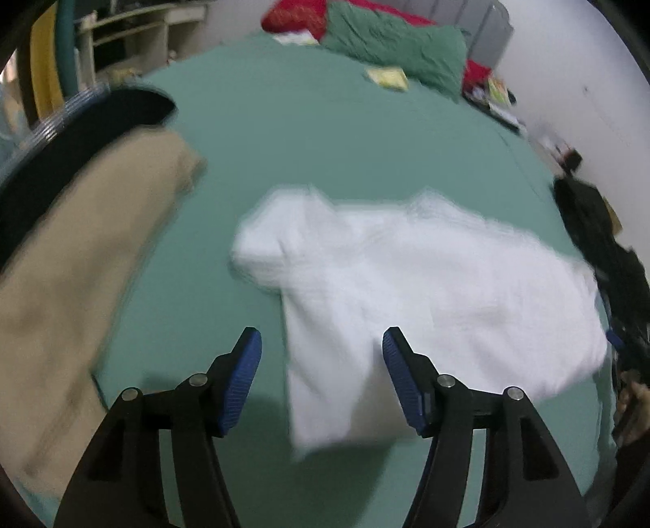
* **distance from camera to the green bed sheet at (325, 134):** 29cm
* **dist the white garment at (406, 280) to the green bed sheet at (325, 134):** 22cm
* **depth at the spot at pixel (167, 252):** 16cm
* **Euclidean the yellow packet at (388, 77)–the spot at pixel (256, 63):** 34cm
